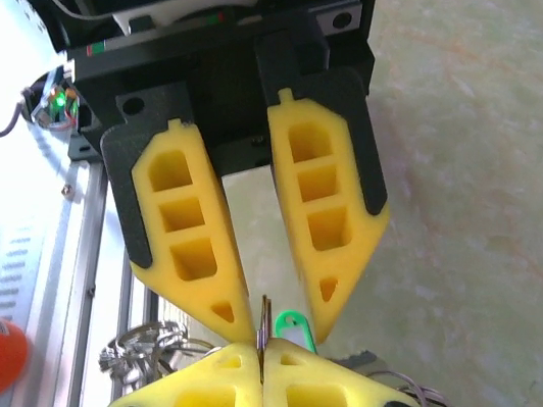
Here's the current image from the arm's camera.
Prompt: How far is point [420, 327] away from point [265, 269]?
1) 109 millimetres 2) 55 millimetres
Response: 1)

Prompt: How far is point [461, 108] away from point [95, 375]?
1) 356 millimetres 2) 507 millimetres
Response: 1)

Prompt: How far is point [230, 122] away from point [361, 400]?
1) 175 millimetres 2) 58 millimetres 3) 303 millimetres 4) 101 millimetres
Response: 4)

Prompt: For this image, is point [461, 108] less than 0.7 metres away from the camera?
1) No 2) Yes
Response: 2)

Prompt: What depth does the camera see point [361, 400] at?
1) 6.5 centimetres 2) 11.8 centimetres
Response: 1)

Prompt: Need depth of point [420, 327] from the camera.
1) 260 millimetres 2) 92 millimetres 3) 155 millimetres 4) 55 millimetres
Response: 1)

